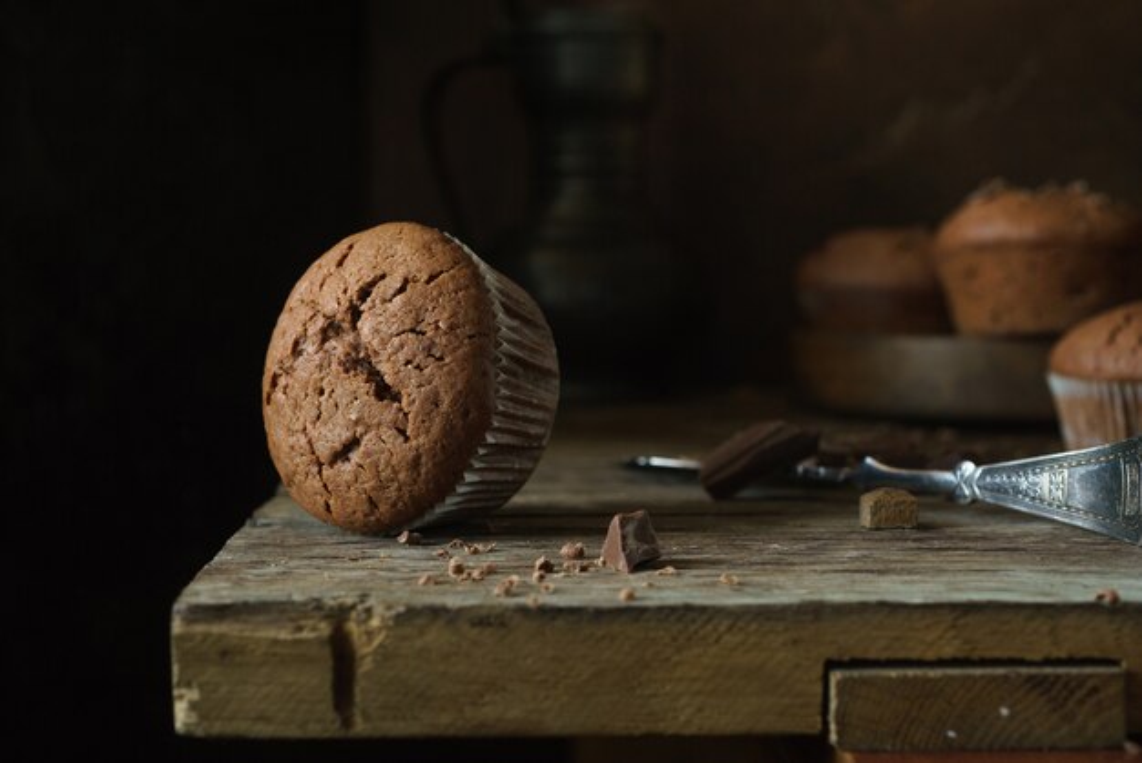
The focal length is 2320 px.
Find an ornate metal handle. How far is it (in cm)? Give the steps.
Position in the image: (1027, 484)
Edge pixels: (798, 470), (1141, 491)
Size in pixels = √((1141 − 798)² + (491 − 470)²) = 344 px
Physical size ≈ 8.3 cm
Depth = focal length × physical size / size in pixels = 2320 × 8.3 / 344 = 56.0 cm
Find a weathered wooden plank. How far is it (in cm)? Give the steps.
Position in the image: (978, 707)
Edge pixels: (829, 710), (1124, 707)
Size in pixels = √((1124 − 829)² + (710 − 707)²) = 295 px
Physical size ≈ 6.2 cm
Depth = focal length × physical size / size in pixels = 2320 × 6.2 / 295 = 48.8 cm
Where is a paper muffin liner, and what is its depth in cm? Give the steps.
Position in the image: (509, 404)
Edge pixels: (484, 513), (528, 294)
Size in pixels = √((528 − 484)² + (513 − 294)²) = 223 px
Physical size ≈ 5.3 cm
Depth = focal length × physical size / size in pixels = 2320 × 5.3 / 223 = 55.1 cm
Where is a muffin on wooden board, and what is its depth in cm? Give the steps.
Position in the image: (405, 384)
Edge pixels: (365, 530), (446, 234)
Size in pixels = √((446 − 365)² + (530 − 234)²) = 307 px
Physical size ≈ 7.1 cm
Depth = focal length × physical size / size in pixels = 2320 × 7.1 / 307 = 53.7 cm
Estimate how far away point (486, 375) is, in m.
0.54
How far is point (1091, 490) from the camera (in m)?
0.55
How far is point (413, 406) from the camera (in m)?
0.53
